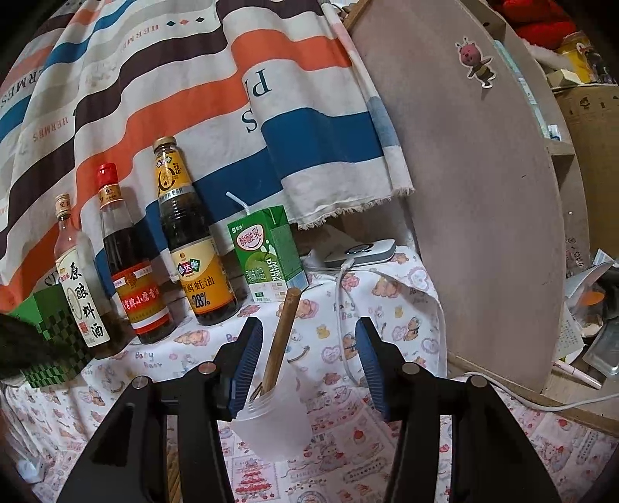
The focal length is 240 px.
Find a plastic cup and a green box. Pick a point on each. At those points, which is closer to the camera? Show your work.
Plastic cup: at (274, 425), depth ≈ 18.0 cm
Green box: at (265, 247), depth ≈ 26.5 cm
Compare the depths: 18.0 < 26.5
Answer: plastic cup
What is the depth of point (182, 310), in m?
0.334
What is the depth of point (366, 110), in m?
0.255
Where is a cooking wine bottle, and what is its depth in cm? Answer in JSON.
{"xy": [194, 254], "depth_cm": 24.9}
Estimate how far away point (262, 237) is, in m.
0.263
